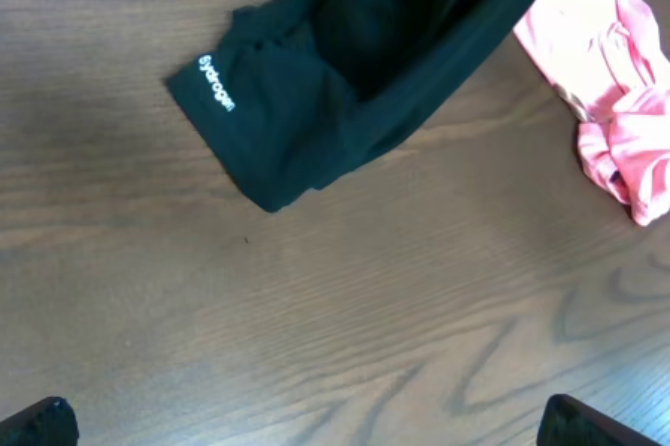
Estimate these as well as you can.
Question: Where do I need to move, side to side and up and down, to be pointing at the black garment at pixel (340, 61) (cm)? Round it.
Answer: Right by 4 centimeters / up by 3 centimeters.

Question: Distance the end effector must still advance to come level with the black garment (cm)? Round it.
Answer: 39 centimeters.

